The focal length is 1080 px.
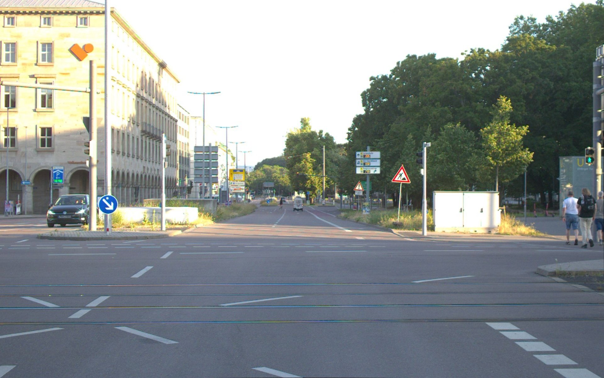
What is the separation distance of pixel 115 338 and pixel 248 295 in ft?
15.0

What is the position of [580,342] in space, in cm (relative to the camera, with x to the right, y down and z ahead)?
(265, 147, 1016)

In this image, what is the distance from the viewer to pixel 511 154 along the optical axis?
48919mm

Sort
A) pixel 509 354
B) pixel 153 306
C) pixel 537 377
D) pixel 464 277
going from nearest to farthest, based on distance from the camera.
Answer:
pixel 537 377 → pixel 509 354 → pixel 153 306 → pixel 464 277

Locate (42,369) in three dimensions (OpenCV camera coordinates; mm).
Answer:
(-2057, 1466, 8612)

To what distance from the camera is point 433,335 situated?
10.6 metres

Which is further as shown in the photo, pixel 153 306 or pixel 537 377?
pixel 153 306

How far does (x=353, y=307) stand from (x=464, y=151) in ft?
152

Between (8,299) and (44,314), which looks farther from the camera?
(8,299)

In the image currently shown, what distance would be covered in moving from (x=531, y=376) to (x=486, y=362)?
2.51 feet

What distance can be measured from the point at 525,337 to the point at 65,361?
173 inches

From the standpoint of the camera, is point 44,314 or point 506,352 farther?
point 44,314

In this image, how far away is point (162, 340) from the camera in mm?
10250

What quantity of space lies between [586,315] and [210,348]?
4760mm

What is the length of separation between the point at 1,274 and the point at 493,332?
10.5m

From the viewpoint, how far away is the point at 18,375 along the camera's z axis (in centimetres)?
836

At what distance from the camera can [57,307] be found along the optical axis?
13136 millimetres

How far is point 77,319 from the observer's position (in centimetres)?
1173

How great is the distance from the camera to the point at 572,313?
12499 mm

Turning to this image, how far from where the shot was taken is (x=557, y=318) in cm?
1191

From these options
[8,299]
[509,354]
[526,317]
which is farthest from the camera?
[8,299]

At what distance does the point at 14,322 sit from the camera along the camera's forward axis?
38.0 ft

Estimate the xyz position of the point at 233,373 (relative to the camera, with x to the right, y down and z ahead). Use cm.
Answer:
(-52, 147, 852)
